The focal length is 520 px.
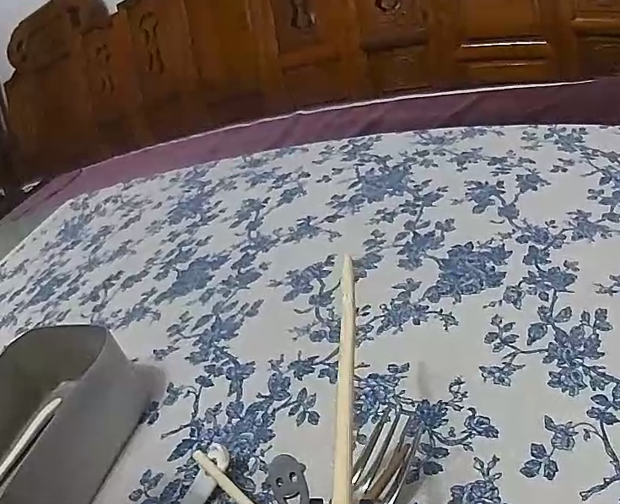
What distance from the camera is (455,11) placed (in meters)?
1.078

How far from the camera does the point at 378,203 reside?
454 millimetres

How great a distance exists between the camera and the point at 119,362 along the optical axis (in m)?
0.293

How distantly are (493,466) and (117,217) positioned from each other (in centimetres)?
59.6

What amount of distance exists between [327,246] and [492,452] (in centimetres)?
23.5

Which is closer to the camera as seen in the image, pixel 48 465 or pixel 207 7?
pixel 48 465

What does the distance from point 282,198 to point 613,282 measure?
331 millimetres

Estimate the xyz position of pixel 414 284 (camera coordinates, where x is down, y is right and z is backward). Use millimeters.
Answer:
(21, 68, -336)

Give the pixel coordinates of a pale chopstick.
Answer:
(343,411)

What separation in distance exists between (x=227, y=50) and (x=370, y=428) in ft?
4.321

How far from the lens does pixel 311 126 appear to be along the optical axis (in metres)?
1.128

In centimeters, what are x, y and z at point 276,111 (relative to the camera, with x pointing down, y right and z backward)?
(-37.8, -9.1, -135.8)

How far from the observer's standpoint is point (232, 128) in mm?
1326

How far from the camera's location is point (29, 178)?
6.203 ft

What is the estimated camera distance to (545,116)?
850 mm

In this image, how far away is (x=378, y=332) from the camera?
306 millimetres

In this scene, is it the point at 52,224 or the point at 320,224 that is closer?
the point at 320,224

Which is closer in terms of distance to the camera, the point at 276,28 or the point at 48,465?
the point at 48,465
